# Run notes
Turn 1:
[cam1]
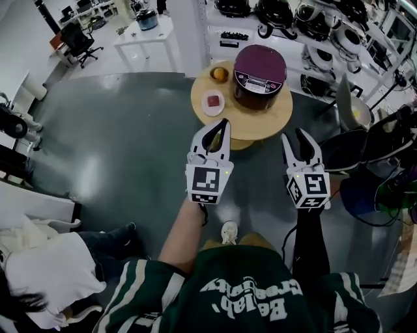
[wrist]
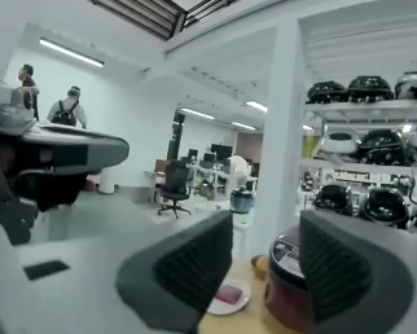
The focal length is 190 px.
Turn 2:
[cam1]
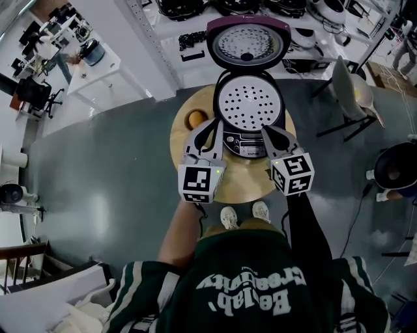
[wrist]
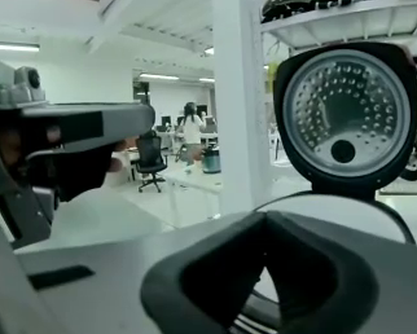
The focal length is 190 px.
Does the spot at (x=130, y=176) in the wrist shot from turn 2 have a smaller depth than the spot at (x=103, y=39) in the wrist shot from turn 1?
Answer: no
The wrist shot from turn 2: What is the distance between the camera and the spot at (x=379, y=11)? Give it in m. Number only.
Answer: 0.47
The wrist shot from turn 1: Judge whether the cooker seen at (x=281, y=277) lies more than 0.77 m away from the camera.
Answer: no
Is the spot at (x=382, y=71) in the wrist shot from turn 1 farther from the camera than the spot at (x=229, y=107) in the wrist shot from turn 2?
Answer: yes
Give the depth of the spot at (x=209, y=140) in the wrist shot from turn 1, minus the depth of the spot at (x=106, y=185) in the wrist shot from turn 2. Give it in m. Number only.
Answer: 3.12
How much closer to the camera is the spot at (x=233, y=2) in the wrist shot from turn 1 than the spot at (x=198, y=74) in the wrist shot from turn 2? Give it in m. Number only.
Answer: 2.85
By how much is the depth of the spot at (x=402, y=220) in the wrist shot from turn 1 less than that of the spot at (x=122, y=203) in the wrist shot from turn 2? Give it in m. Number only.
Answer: 2.02
